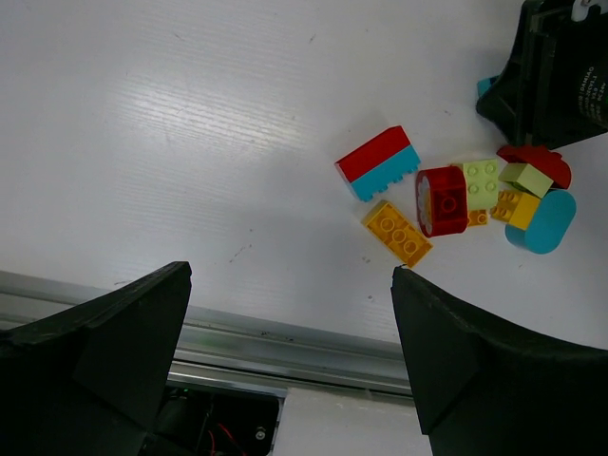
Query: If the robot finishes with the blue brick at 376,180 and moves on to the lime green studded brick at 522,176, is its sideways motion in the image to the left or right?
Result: right
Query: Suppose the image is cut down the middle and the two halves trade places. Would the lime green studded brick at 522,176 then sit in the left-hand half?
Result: yes
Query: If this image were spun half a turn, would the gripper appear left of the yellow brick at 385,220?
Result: no
